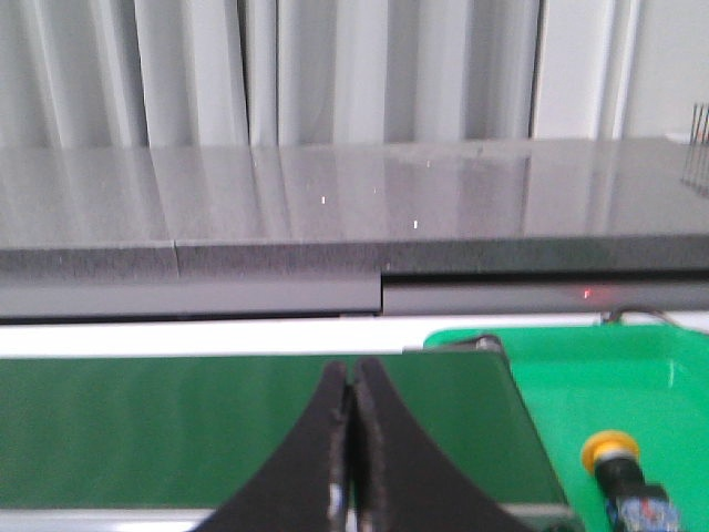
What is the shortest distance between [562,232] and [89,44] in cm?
101.3

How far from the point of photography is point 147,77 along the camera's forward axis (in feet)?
3.641

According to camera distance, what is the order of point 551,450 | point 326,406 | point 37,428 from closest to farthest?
point 326,406 → point 37,428 → point 551,450

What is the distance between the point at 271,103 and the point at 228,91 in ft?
0.292

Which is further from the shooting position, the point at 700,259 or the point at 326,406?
the point at 700,259

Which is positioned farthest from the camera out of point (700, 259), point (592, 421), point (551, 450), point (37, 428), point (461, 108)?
point (461, 108)

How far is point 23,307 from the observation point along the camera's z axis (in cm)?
62.5

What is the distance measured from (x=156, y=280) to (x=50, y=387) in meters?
0.226

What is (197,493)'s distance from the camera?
0.294 m

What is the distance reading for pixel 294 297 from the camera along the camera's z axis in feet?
2.034

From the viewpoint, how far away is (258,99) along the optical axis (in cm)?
112.0

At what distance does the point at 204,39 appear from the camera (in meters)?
1.078

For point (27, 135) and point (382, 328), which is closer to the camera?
point (382, 328)

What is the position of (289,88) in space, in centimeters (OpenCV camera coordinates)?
(-12.4, -33.3, 110.5)

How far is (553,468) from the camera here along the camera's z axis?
0.308 metres

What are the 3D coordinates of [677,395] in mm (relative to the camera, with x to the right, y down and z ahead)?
(280, 122, 472)

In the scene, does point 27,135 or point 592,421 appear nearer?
point 592,421

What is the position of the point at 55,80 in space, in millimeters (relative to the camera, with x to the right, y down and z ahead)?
(-590, -346, 1102)

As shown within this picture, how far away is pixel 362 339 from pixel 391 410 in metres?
0.495

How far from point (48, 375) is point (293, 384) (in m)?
0.180

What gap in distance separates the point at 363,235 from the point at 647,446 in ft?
1.062

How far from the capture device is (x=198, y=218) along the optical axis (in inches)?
26.56

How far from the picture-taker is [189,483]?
0.301 m
